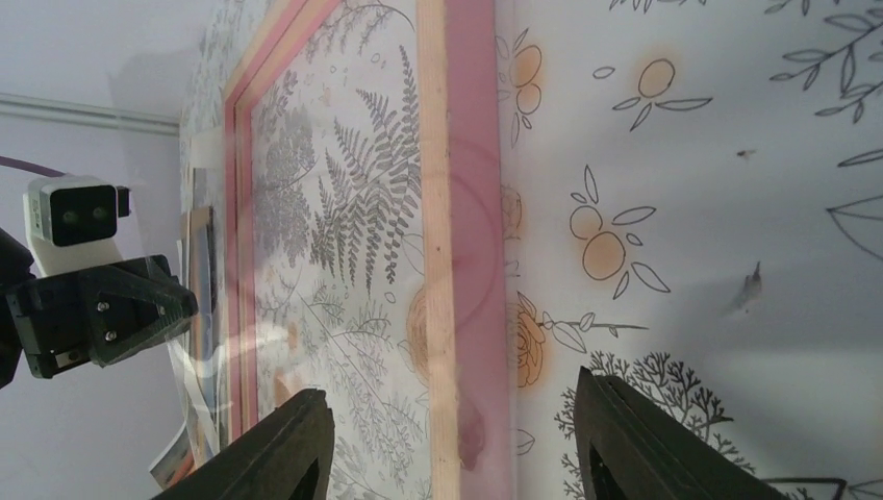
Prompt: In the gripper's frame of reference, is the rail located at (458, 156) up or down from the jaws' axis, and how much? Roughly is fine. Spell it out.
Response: four centimetres up

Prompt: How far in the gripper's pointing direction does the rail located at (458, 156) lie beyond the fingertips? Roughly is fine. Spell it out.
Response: six centimetres

